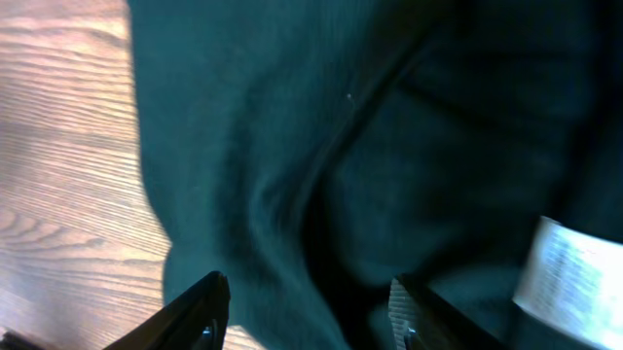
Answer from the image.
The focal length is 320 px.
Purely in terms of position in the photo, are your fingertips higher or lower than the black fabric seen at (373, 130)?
lower

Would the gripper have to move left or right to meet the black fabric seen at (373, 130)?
right

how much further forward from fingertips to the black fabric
7.1 cm

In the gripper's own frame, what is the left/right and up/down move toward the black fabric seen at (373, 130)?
3.0 cm to the right and 2.8 cm up

